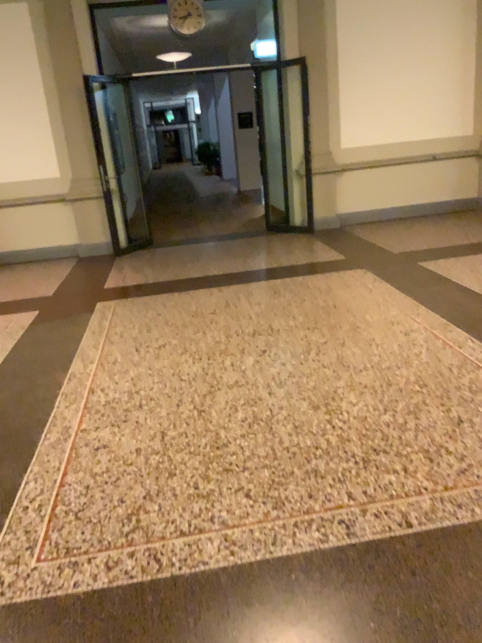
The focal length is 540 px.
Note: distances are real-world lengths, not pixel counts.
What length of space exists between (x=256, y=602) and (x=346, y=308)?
296cm

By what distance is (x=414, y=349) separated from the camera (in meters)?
3.52

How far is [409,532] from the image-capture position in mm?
1960

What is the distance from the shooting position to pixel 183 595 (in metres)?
1.78

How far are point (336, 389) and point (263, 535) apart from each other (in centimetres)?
123

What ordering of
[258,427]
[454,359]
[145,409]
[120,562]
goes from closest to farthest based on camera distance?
1. [120,562]
2. [258,427]
3. [145,409]
4. [454,359]

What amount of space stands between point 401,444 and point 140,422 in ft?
4.47

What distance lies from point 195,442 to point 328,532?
0.89 metres

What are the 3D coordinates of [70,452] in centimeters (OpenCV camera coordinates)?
(-85, 69, 270)

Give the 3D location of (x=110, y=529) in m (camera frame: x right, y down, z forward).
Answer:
(-0.51, 0.85, 2.12)

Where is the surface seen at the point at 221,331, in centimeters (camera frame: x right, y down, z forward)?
(-15, 13, 413)

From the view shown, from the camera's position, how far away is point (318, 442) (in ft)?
8.44

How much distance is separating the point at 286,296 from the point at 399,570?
3.18 meters

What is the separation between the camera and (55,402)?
3281 mm

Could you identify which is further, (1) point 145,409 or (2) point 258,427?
(1) point 145,409

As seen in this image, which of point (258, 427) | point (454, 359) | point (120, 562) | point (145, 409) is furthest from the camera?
point (454, 359)

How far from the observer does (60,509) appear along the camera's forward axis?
227cm

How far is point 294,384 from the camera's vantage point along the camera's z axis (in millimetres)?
3191

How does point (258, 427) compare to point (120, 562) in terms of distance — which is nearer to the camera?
point (120, 562)

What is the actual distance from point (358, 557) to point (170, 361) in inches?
81.8

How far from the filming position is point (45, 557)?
2008 millimetres

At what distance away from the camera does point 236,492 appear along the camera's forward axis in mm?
2275
